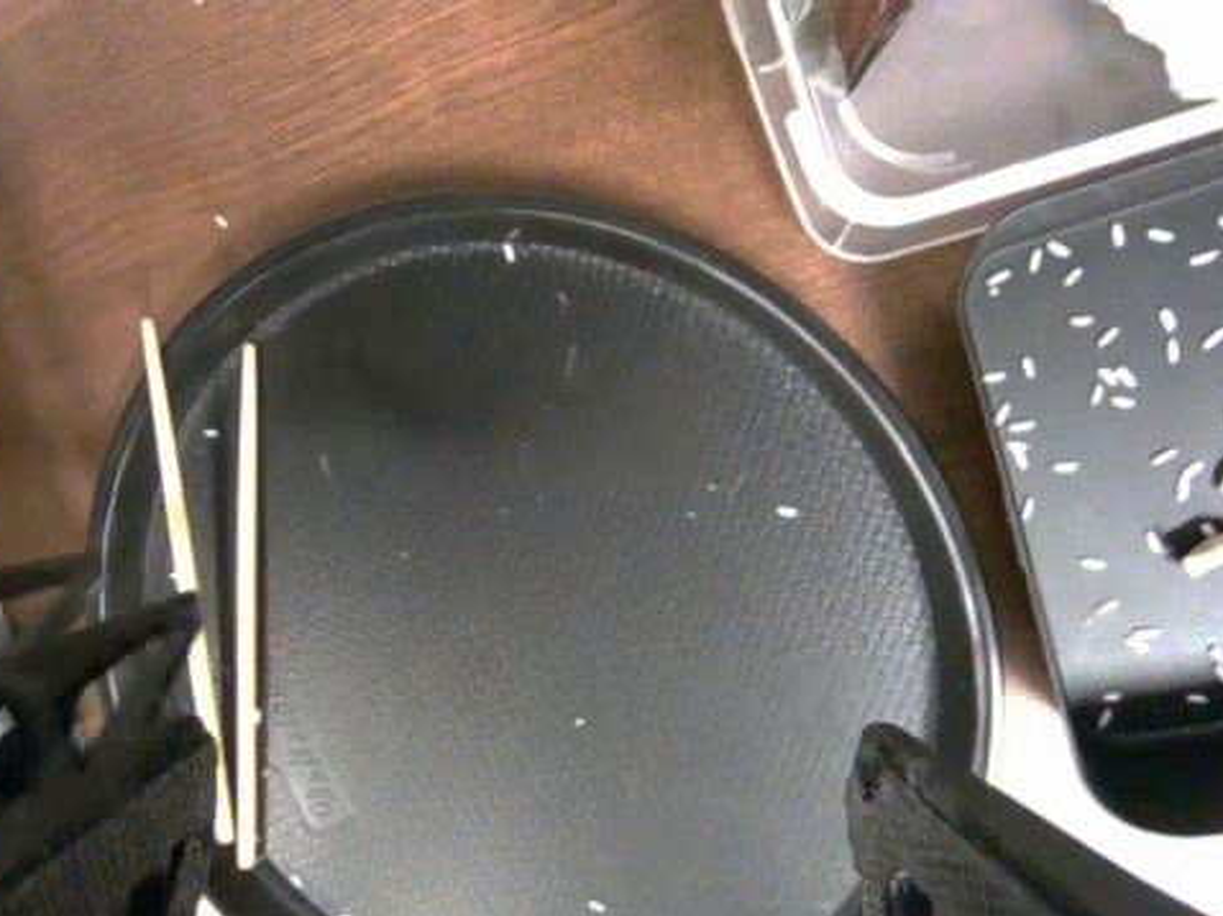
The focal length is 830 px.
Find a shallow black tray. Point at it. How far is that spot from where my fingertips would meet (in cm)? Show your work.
Where the fingertips would meet: at (525, 763), depth ≈ 9.5 cm
Shallow black tray: at (1150, 385), depth ≈ 25.2 cm
Ahead = object depth - fingertip depth = 25.2 - 9.5 = 15.7 cm
Right of the fingertips ≈ 19.1 cm
Down from the fingertips ≈ -5.7 cm
Distance = √(ahead² + right² + down²) = √(15.7² + 19.1² + (-5.7)²) = 25.4 cm
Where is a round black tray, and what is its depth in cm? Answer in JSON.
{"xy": [610, 513], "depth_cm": 30.8}
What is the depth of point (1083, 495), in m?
0.263
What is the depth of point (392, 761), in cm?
35.7
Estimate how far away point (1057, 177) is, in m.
0.250
